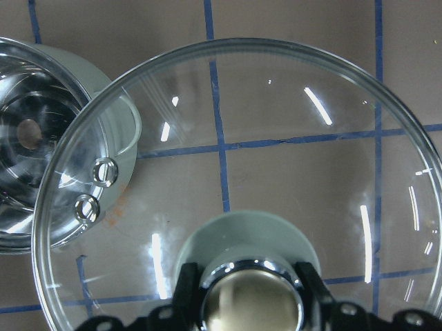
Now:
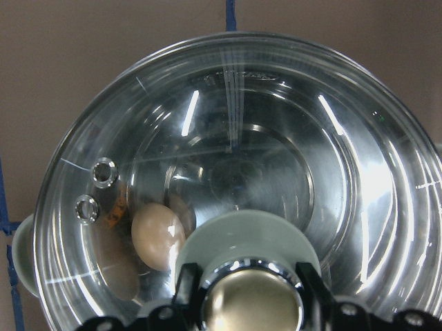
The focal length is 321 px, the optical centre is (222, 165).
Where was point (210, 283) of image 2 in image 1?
moved
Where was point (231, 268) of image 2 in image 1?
moved
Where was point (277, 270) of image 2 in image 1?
moved
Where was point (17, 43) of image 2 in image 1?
out of view
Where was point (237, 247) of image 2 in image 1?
moved
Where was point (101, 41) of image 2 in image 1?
out of view
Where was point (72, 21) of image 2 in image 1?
out of view
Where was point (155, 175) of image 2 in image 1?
out of view
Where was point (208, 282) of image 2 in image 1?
moved
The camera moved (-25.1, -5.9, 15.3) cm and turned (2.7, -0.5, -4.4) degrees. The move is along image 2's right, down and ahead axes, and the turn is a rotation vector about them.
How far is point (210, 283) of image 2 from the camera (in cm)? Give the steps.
In image 1: it moved, so can't triangulate
Depth ~ 12.9 cm
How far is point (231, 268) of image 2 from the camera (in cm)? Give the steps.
In image 1: it moved, so can't triangulate
Depth ~ 12.9 cm
